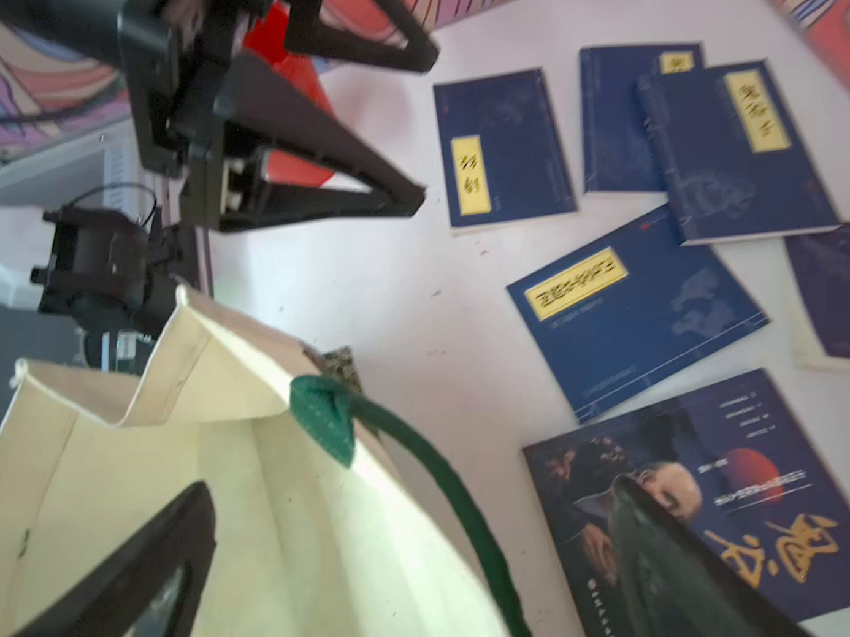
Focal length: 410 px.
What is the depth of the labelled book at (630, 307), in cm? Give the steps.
Physical size ~ 19.2 cm
Opposite edges: (542, 355), (719, 261)
Size in pixels = sqrt((719 - 542)**2 + (355 - 261)**2) = 200 px
Depth = focal length * physical size / size in pixels = 410 * 19.2 / 200 = 39.4 cm
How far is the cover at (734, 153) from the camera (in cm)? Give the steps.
Physical size ~ 14.8 cm
Opposite edges: (664, 176), (798, 134)
Size in pixels = sqrt((798 - 664)**2 + (176 - 134)**2) = 140 px
Depth = focal length * physical size / size in pixels = 410 * 14.8 / 140 = 43.3 cm
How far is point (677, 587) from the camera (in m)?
0.072
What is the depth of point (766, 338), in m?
0.369
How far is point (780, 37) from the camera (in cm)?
48.7
